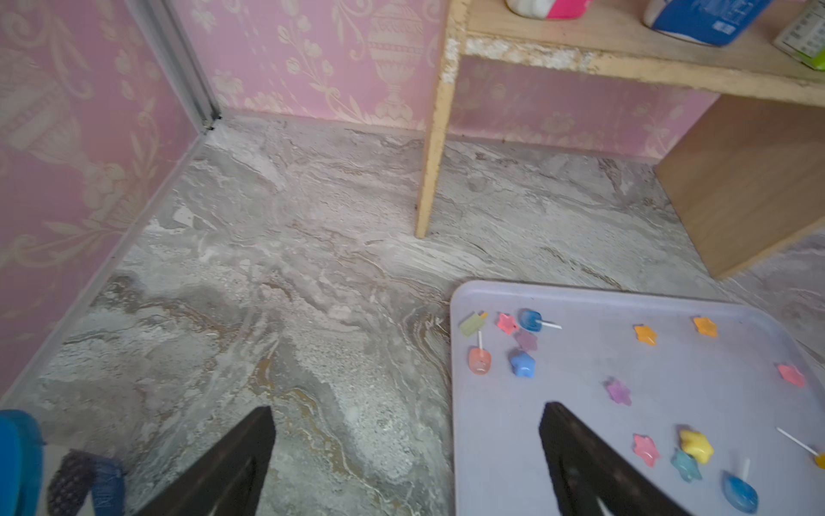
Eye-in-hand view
the lilac tray near (709, 384) forward distance from tips along the gripper's pointing direction (millimetres):
141
the lilac tray near (709, 384) L-R distance from jaws (millimetres):
right: 301
